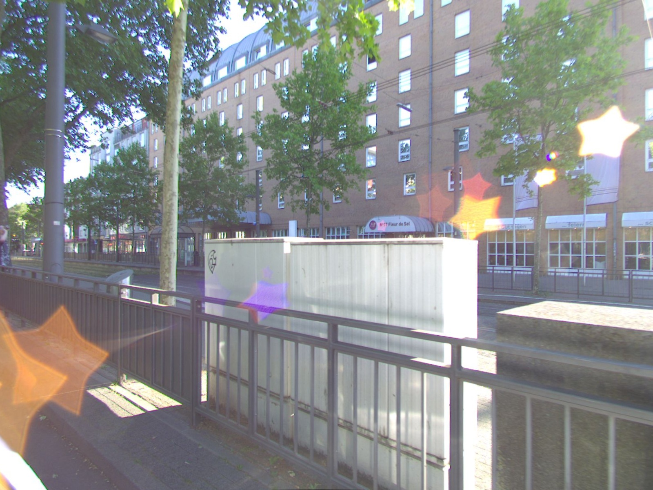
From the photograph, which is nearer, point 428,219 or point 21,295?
point 21,295

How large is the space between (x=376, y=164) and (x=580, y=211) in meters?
15.6

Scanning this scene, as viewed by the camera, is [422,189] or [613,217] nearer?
[613,217]

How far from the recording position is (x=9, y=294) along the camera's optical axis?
749 centimetres

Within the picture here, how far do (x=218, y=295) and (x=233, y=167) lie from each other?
17.2 metres

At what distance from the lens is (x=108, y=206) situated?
3910cm

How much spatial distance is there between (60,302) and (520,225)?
2676 centimetres

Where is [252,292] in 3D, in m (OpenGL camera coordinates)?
(-2.81, -1.76, -15.35)

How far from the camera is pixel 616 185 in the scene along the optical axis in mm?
19429

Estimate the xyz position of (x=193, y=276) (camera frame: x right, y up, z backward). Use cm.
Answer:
(-829, -190, -2523)

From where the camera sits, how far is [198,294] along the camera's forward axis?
48.9ft

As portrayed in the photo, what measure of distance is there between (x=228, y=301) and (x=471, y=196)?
21797 mm

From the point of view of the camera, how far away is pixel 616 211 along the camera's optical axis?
2348 cm

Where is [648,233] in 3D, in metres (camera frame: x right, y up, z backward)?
(17.87, 0.63, -22.86)

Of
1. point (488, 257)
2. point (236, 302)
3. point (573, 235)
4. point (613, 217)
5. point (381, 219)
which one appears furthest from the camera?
point (381, 219)

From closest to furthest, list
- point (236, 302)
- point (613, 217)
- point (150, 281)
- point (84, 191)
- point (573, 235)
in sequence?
point (236, 302) < point (150, 281) < point (613, 217) < point (573, 235) < point (84, 191)

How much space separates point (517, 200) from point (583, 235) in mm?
5681

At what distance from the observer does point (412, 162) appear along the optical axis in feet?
107

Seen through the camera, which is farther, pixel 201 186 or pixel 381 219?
pixel 381 219

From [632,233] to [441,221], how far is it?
37.8ft

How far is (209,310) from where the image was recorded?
9.58 meters

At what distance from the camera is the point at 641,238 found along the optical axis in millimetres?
23087

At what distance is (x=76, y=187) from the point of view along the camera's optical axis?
53.2m
